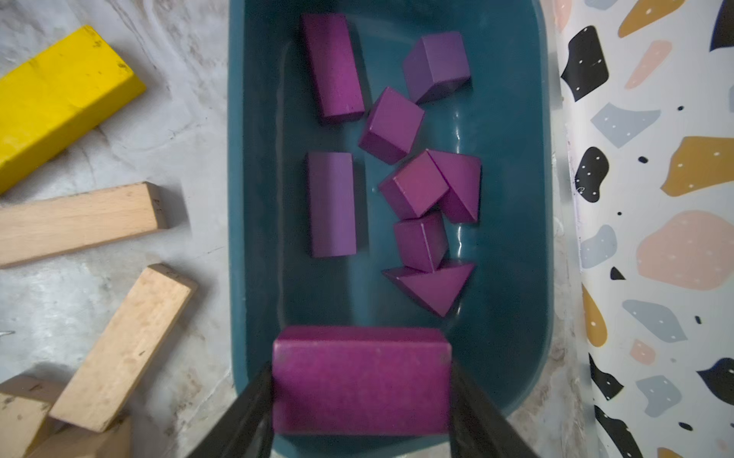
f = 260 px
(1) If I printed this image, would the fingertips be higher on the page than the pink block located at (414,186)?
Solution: no
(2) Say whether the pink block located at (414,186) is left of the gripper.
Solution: no
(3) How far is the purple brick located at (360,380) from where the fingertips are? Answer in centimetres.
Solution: 1.1 cm
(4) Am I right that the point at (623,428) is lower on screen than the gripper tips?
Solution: yes
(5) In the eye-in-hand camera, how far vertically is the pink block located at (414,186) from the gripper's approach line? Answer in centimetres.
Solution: up 3.8 cm
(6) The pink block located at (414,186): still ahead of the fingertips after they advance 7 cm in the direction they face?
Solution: yes
